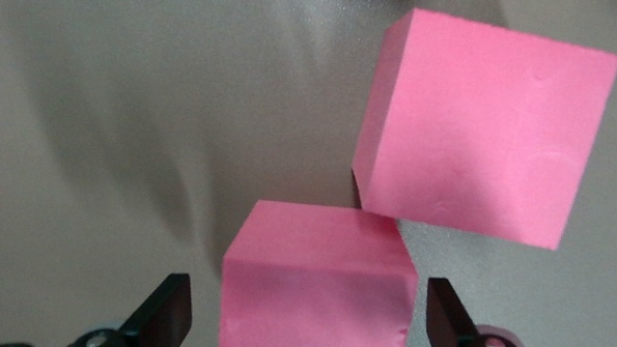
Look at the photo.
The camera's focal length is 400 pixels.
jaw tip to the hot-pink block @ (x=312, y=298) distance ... 45 mm.
